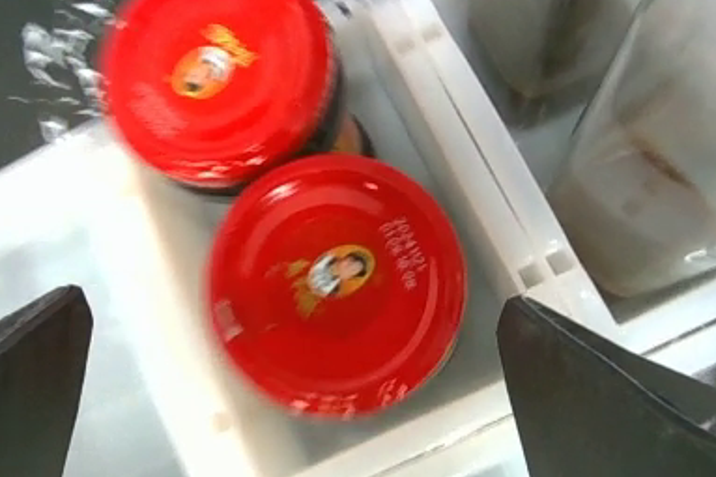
- How much is the width of the red lid at column 335, row 266?
a) 6.4 centimeters
b) 9.9 centimeters
c) 4.2 centimeters
d) 15.1 centimeters
- a) 6.4 centimeters
- Let me know the depth of the red lid at column 335, row 266.
a) 38.8 centimeters
b) 18.0 centimeters
c) 57.0 centimeters
d) 26.5 centimeters
- b) 18.0 centimeters
